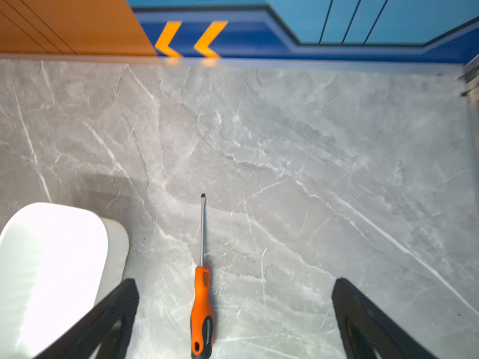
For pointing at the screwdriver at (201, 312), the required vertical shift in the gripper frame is down.
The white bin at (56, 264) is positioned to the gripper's left.
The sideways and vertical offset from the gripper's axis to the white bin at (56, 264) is 28.7 centimeters to the left and 17.6 centimeters down.
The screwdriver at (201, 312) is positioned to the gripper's left.
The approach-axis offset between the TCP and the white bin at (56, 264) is 16.6 centimeters.
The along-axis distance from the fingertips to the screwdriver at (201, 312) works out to 9.4 centimeters.
